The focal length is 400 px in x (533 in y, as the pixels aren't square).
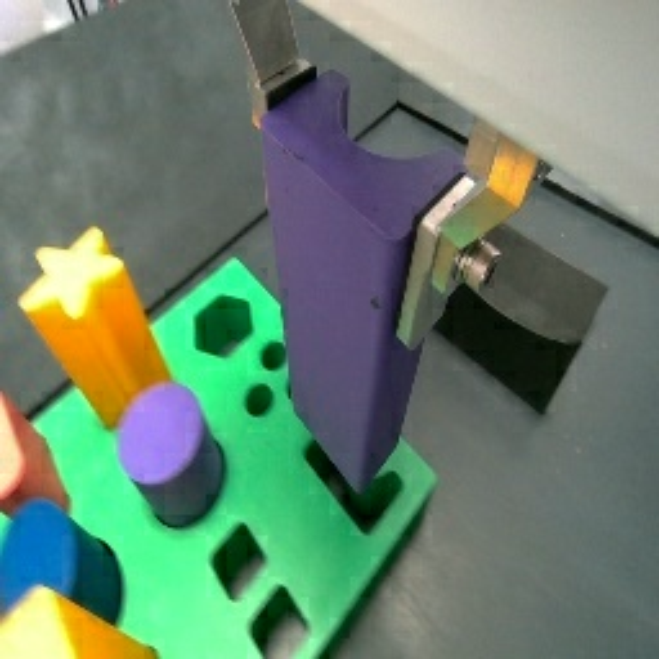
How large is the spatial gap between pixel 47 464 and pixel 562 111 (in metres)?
0.31

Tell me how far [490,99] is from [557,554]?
29.8cm

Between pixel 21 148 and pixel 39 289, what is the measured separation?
0.20m

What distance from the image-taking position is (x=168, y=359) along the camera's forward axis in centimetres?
32.3

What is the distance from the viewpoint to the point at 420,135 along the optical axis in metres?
0.55

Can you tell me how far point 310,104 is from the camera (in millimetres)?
135

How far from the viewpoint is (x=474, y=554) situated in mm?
289

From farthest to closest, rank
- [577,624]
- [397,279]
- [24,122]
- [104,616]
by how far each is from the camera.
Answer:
[24,122] > [577,624] > [104,616] > [397,279]

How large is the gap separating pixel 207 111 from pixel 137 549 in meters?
0.34

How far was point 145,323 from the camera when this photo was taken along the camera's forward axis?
26.2cm

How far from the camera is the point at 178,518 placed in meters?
0.25

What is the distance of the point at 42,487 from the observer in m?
0.24

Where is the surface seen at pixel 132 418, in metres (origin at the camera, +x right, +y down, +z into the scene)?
(-0.113, 0.039, 0.240)

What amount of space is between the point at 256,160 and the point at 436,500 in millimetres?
336

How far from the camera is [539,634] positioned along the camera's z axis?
0.26 m

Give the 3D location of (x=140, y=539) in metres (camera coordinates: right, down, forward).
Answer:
(-0.116, 0.099, 0.256)

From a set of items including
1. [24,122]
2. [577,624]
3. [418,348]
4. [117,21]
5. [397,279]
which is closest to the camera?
[397,279]

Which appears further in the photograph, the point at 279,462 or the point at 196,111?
the point at 196,111

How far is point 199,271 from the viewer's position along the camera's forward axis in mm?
439

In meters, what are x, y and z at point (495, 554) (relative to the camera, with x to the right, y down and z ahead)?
(0.125, 0.120, 0.289)

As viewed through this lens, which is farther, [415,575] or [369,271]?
[415,575]

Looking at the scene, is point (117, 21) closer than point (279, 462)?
No

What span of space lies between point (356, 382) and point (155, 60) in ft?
1.27
